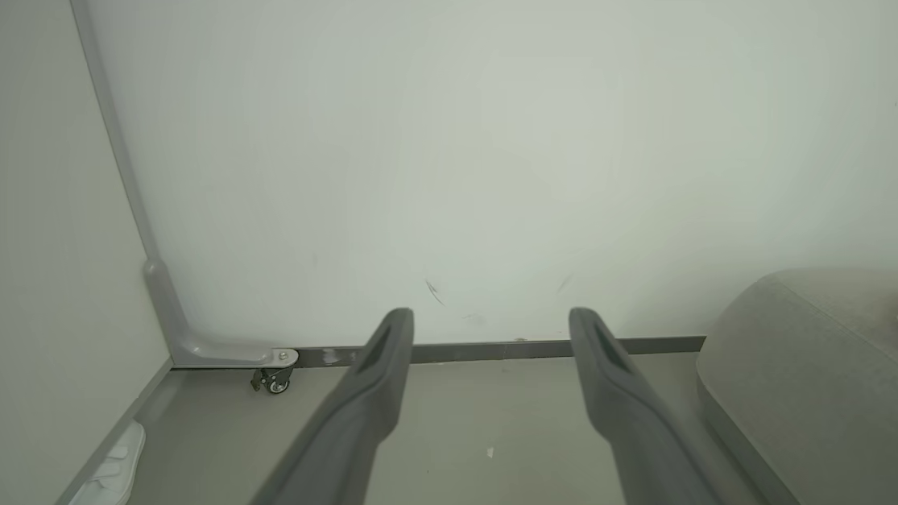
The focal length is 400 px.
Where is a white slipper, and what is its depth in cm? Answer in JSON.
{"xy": [100, 499], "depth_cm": 49.2}
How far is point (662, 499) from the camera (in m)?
0.065
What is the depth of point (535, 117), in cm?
63.6
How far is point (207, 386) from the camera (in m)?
0.726
